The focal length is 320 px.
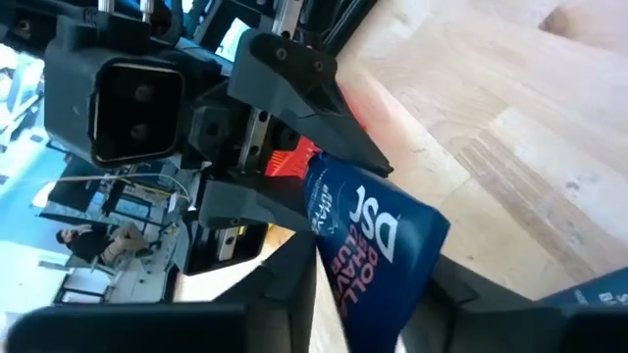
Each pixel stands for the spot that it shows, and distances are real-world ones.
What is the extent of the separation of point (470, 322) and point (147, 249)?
518.7 cm

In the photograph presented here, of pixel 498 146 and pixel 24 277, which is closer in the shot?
pixel 498 146

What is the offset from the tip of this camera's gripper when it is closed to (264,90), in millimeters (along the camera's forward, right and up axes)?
(29, -33, 58)

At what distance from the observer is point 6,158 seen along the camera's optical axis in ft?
11.95

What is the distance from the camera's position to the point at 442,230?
6.1cm

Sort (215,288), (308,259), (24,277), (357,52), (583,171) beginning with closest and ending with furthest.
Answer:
(308,259), (583,171), (357,52), (215,288), (24,277)

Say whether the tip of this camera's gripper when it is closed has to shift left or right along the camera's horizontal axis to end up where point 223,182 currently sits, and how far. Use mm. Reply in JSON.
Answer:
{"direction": "left", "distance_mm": 57}

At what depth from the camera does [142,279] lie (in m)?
4.29

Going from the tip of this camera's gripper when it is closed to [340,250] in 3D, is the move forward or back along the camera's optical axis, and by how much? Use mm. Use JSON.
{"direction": "back", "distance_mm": 22}

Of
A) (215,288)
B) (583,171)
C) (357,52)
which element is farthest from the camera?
(215,288)

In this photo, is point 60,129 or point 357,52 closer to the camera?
point 60,129

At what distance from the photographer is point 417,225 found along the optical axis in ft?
0.21

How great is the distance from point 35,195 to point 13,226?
390 millimetres

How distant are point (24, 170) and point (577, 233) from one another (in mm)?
5060

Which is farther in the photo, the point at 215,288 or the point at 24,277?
the point at 24,277

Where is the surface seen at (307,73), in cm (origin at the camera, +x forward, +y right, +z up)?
(15.4, -0.4, 5.2)

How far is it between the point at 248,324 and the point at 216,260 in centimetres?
17.0

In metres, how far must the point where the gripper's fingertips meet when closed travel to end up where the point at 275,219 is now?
0.05

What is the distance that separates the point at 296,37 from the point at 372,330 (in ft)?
0.47

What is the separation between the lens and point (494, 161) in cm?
19.8

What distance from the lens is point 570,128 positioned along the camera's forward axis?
0.559 feet

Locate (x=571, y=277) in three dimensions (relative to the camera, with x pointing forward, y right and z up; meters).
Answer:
(0.145, 0.118, -0.045)

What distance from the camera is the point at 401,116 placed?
0.29 metres

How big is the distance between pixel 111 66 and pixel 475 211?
20.3cm

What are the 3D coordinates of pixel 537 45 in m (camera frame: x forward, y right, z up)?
(0.207, 0.145, 0.089)

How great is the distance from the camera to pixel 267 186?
169mm

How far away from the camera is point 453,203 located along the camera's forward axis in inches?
8.25
